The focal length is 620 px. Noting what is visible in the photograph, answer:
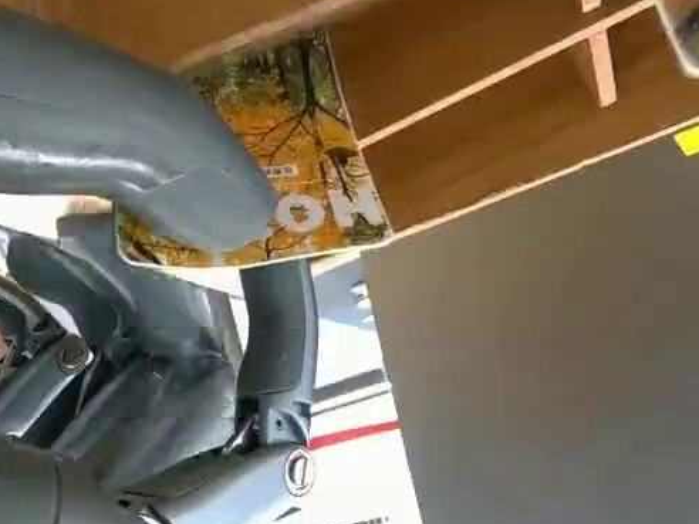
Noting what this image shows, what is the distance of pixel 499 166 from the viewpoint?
0.554ft

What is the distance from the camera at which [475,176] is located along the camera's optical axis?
0.171 m

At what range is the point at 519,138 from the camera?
17.0 cm

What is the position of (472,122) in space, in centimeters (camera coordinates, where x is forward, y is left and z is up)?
(17.7, -3.3, 3.8)

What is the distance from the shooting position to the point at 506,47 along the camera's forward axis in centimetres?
14.9

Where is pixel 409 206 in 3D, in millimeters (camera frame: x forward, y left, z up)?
(175, -16, 15)

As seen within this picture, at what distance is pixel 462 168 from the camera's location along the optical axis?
173mm

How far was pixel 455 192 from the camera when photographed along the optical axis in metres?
0.171

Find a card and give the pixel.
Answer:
(277,154)

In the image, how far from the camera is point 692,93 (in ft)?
0.512

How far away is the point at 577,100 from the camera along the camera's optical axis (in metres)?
0.167
